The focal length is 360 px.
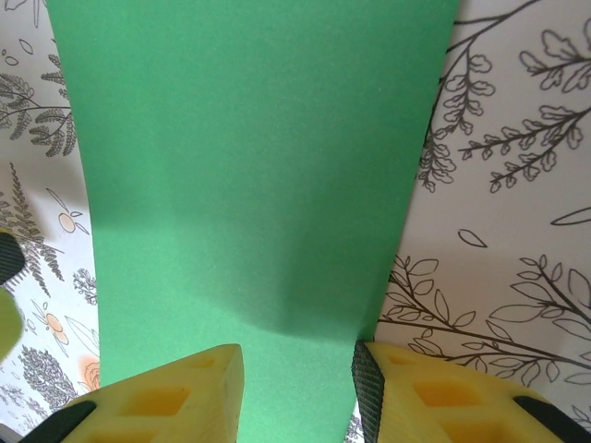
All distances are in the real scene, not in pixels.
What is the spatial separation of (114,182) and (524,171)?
106 millimetres

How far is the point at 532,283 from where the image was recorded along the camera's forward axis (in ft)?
0.22

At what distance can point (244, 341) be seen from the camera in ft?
0.36

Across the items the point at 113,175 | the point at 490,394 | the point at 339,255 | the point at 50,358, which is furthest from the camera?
the point at 50,358

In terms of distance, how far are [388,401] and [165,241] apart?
75 millimetres

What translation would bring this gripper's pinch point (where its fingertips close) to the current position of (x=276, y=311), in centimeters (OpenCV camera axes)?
(-0.7, -1.1, 0.5)

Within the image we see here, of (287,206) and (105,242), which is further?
(105,242)

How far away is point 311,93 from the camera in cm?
7.2

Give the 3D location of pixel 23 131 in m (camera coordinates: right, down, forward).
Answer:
(-0.093, -0.030, 0.121)

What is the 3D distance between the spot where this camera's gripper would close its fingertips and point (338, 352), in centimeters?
1.0

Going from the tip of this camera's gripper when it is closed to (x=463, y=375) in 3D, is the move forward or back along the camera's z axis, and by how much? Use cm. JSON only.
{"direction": "back", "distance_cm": 2.3}

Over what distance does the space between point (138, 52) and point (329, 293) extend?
0.248 ft

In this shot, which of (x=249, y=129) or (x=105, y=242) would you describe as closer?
(x=249, y=129)

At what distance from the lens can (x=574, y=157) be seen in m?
0.06

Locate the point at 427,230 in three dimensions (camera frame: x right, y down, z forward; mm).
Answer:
(26, 2, 73)

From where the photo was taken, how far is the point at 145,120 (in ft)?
0.31

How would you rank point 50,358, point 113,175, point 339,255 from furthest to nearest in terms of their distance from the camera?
point 50,358 > point 113,175 > point 339,255

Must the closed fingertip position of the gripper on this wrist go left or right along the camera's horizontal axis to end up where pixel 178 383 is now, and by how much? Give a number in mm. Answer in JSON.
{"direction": "left", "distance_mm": 24}

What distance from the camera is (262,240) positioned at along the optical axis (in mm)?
91

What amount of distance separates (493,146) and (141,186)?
8.9 cm

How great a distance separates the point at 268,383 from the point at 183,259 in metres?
0.05

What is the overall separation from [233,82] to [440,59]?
0.141 feet

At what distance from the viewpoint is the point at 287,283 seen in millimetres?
93

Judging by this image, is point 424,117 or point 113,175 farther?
point 113,175

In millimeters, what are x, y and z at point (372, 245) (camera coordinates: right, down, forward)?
(16, 5, 79)

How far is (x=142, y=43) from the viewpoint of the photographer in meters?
0.09

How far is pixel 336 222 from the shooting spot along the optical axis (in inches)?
3.16
